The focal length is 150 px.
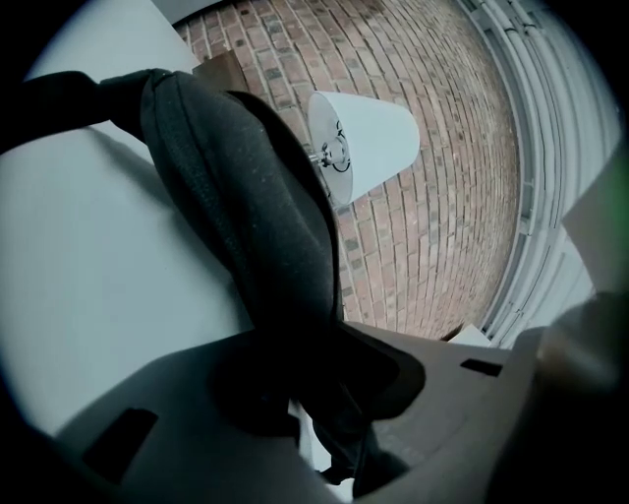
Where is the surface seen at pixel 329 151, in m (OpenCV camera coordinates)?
(0.028, -0.191, 0.252)

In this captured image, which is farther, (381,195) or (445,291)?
(445,291)

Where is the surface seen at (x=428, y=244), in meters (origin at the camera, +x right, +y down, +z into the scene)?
(0.458, -0.025, 0.518)

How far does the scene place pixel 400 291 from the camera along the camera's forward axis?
592 millimetres

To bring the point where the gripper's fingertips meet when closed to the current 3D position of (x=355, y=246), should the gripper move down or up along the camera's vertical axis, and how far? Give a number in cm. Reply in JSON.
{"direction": "up", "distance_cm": 6.7}

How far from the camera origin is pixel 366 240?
47.0cm

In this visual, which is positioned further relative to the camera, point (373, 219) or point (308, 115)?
point (373, 219)

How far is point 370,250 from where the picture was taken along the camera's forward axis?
48.6 cm

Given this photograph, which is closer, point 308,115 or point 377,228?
point 308,115

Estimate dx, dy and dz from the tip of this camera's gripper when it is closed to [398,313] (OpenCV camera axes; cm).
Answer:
(40.6, 25.9, 54.0)

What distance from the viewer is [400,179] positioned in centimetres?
40.6

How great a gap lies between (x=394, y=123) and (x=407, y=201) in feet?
1.036

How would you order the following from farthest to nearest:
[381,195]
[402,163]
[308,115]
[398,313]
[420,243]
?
[398,313] → [420,243] → [381,195] → [308,115] → [402,163]

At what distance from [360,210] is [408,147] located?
231 mm

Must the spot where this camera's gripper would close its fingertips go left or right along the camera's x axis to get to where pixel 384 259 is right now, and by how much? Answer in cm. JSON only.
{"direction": "right", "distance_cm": 24.5}

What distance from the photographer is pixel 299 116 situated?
0.305 metres

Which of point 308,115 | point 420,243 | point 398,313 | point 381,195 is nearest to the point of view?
point 308,115

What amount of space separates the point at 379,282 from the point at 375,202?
306 mm

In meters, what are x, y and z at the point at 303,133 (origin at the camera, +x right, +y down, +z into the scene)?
(-0.031, -0.301, 0.322)

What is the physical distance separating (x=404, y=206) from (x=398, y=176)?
10.0 cm

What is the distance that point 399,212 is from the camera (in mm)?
448

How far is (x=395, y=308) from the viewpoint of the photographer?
63.0cm

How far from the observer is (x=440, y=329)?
0.849m

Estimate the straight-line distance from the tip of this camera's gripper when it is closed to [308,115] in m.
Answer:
0.448

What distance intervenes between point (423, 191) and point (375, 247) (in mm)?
264

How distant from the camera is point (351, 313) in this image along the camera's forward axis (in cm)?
59.2

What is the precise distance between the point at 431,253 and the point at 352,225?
40.7 cm
